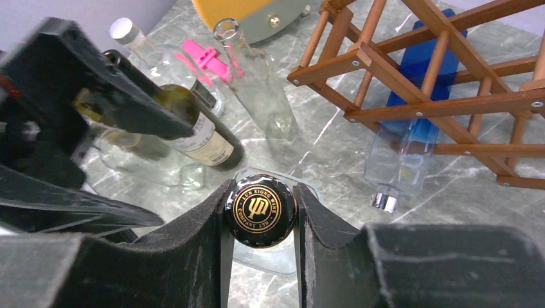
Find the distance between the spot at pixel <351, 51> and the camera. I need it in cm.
27.7 cm.
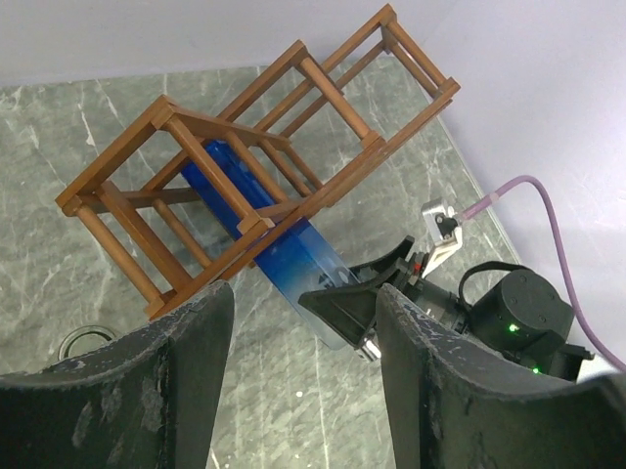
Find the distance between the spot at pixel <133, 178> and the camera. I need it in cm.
53.5 cm.
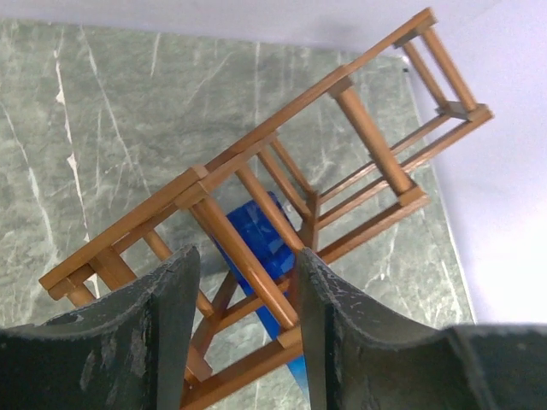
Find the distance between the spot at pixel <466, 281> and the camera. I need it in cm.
69.7 cm.
